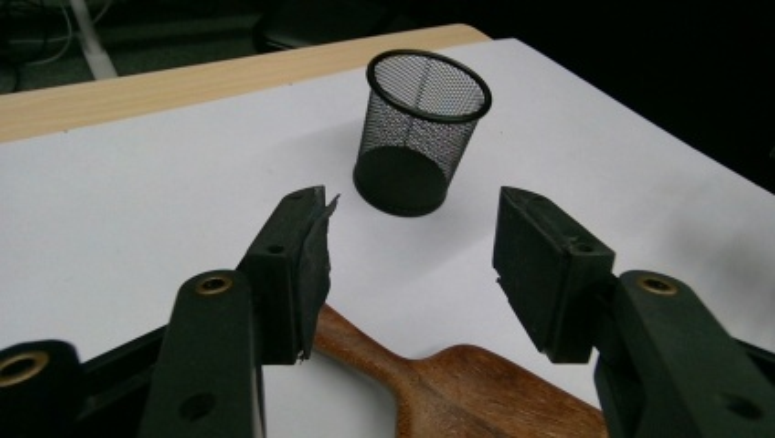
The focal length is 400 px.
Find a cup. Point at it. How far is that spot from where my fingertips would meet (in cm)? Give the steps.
Where the fingertips would meet: pixel (421, 245), depth ≈ 11.4 cm
Cup: pixel (428, 95), depth ≈ 32.5 cm
Forward = object depth - fingertip depth = 32.5 - 11.4 = 21.1 cm
Right of the fingertips ≈ 2.4 cm
Down from the fingertips ≈ -10.9 cm
Straight-line distance = sqrt(forward^2 + right^2 + down^2) = sqrt(21.1^2 + 2.4^2 + (-10.9)^2) = 23.9 cm
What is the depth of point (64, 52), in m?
1.401
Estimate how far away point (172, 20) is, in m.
1.661
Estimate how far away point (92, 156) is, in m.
0.302
